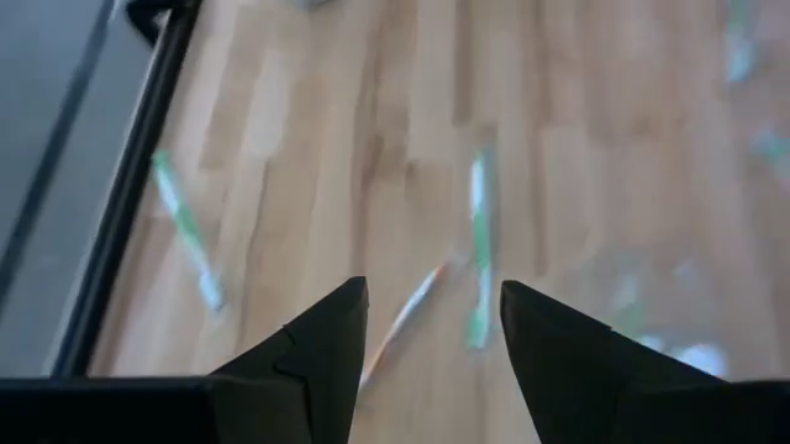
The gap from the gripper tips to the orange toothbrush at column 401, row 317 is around 244 mm.
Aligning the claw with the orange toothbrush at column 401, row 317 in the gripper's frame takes 8 mm left and 137 mm down.
